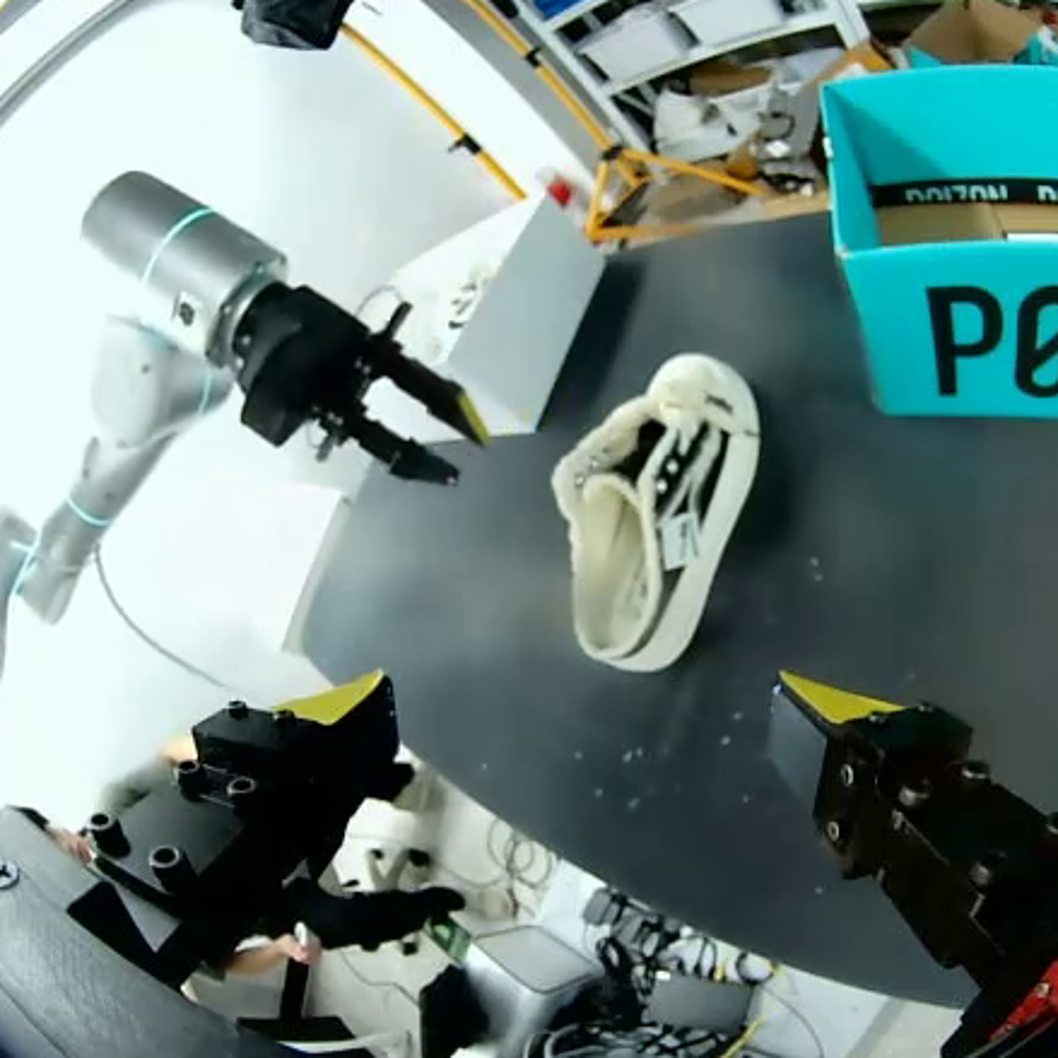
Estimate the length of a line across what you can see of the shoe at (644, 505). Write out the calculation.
Physical span ≈ 13.9 cm
Edge pixels: (553, 471), (728, 537)
Span in the image = sqrt((728 - 553)^2 + (537 - 471)^2) = 187 px
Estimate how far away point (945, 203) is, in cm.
35.2
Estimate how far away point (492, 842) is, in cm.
122.2
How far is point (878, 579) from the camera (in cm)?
29.1
